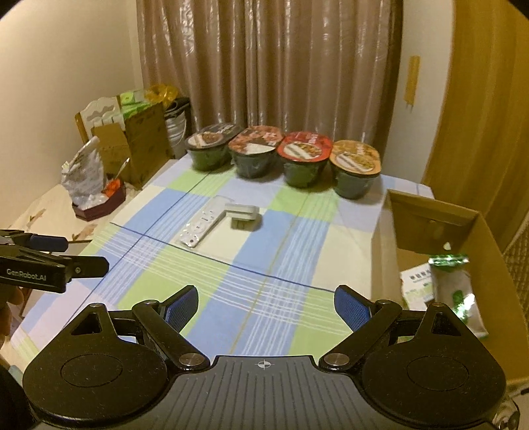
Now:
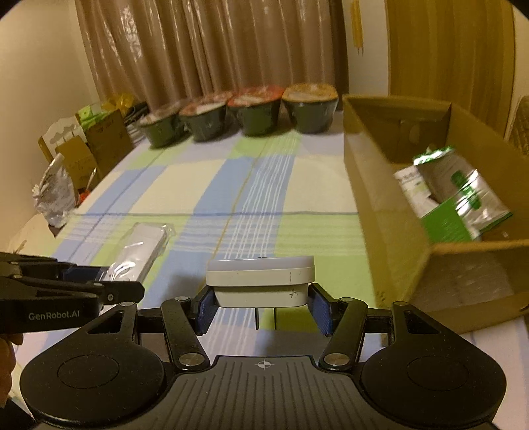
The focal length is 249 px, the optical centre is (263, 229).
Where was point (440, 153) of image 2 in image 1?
[453, 259]
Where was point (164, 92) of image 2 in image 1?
[209, 96]
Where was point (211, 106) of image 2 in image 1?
[260, 147]
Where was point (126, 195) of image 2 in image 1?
[167, 220]
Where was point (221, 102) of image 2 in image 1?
[271, 145]
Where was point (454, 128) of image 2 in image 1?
[474, 235]
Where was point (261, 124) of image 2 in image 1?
[304, 178]
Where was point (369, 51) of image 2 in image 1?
[418, 112]
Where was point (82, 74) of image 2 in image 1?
[130, 54]
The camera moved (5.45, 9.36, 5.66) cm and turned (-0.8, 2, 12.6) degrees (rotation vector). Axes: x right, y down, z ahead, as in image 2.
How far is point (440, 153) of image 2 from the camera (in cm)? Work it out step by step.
Same point in image 1: (453, 259)
Lens distortion: too large to triangulate
Depth ≈ 28.9 cm
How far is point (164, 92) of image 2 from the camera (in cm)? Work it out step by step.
Same point in image 1: (209, 96)
Lens distortion: too large to triangulate
Depth ≈ 144.3 cm
